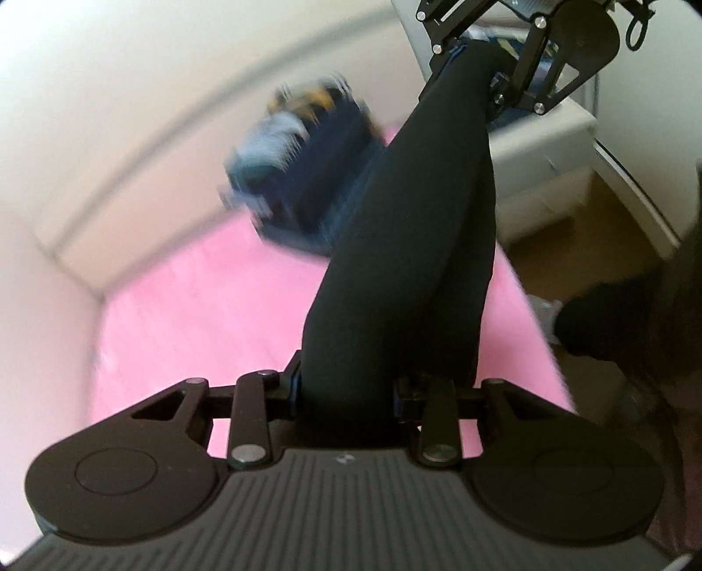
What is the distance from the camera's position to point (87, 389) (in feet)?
3.311

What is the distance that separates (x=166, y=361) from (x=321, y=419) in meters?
0.917

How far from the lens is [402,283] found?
12.2 cm

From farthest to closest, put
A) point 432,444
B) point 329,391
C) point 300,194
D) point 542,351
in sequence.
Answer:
point 300,194 > point 542,351 > point 329,391 > point 432,444

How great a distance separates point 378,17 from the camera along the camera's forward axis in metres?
0.602

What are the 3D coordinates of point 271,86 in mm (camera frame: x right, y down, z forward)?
(-206, -543, 720)

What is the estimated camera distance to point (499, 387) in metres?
0.090

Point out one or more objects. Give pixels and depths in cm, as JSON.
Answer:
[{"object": "black stretchy knit garment", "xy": [413, 246], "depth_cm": 12.3}, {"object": "pink ribbed bed cover", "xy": [211, 308], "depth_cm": 86.0}, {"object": "white bedside cabinet", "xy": [544, 176], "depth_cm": 81.2}]

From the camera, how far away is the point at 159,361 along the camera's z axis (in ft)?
2.842

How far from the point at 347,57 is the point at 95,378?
1.467 meters

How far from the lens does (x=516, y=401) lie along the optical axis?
8.4 centimetres

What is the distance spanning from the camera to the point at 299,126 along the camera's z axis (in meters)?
0.593

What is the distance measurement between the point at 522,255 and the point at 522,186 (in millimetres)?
392

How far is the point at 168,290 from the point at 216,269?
0.792 feet

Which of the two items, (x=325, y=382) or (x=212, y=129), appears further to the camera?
(x=212, y=129)

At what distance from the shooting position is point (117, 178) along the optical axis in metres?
0.797

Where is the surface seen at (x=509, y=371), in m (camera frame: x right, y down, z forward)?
(0.256, 0.125, 0.473)

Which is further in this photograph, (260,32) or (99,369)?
(99,369)
